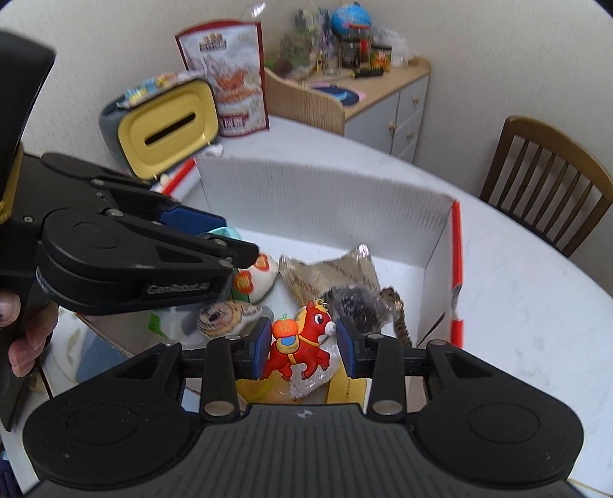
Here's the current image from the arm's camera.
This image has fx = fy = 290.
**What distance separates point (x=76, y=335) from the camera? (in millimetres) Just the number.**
276

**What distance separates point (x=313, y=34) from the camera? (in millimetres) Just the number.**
630

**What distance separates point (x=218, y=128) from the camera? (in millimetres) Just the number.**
508

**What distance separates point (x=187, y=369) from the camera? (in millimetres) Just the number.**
84

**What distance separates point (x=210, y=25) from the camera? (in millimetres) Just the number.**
354

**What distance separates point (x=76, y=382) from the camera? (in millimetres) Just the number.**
238

